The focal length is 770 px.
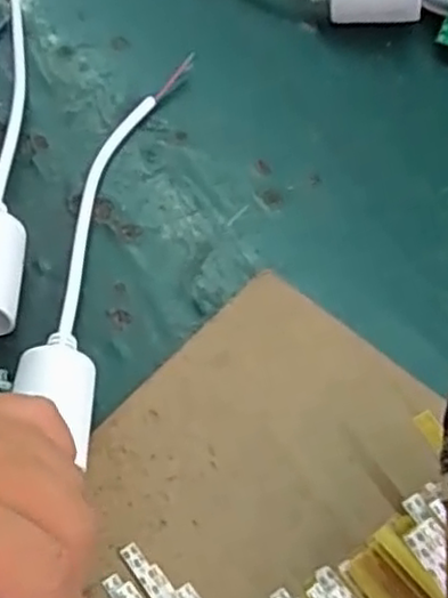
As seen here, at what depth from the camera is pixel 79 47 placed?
1.271 feet

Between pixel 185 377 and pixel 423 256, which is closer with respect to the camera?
pixel 185 377

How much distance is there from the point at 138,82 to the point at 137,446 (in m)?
0.178

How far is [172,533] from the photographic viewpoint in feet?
0.870

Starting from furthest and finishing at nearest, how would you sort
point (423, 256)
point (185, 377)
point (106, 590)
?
point (423, 256), point (185, 377), point (106, 590)

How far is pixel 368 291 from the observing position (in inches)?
12.75

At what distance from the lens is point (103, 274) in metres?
0.322

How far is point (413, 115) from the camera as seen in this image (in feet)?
1.221

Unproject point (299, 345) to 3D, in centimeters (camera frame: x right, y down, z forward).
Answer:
(3.0, 1.9, 30.5)

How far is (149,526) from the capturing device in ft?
0.873

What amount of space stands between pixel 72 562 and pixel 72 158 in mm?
204

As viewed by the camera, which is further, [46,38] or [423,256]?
[46,38]

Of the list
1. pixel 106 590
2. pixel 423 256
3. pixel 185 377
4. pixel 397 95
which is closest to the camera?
pixel 106 590

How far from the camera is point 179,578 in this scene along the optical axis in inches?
10.18

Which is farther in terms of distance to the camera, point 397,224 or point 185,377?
point 397,224

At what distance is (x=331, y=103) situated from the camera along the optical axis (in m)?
0.373

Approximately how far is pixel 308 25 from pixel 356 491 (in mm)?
237

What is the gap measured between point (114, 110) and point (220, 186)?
0.064m

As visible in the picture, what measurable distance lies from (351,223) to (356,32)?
111mm

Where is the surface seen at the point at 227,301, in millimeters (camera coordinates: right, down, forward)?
(1, 2, 315)

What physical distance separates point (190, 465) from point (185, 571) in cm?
3.8

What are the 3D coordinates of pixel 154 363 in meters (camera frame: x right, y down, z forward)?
(-0.027, 0.026, 0.302)

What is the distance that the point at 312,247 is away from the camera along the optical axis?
332 millimetres
